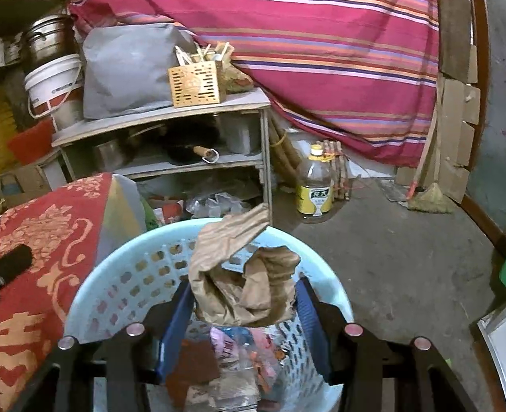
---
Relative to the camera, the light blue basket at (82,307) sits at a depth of 0.18 m.
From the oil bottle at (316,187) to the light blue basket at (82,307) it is 0.92 m.
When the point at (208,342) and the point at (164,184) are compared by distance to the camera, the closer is the point at (208,342).
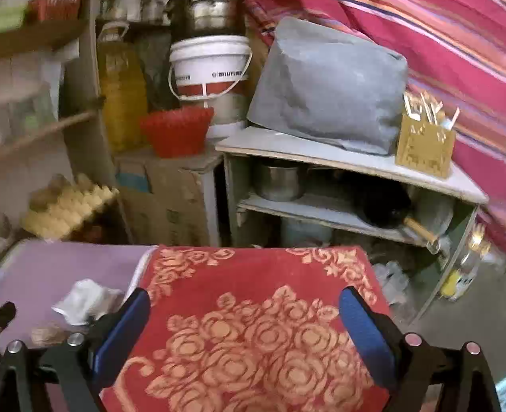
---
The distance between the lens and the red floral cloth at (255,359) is 0.22 m.
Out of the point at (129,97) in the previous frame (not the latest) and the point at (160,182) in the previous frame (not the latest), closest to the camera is the point at (129,97) in the previous frame (not the latest).
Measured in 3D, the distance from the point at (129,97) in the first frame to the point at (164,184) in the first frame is 0.42 m.
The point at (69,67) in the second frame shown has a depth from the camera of 0.51 m.
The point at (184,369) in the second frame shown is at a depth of 0.21 m.
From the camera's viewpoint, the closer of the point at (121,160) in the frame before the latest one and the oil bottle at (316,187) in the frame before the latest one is the point at (121,160) in the frame before the latest one.
